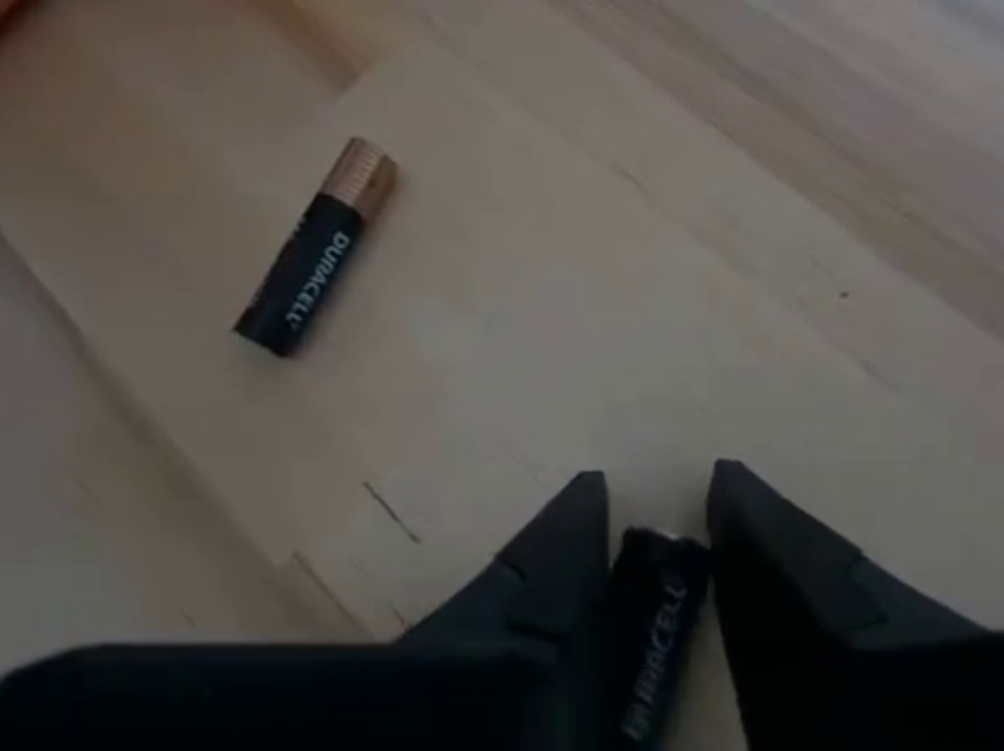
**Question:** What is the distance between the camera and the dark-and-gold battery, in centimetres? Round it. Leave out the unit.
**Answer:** 12

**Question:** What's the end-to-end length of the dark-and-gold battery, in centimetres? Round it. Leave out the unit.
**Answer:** 4

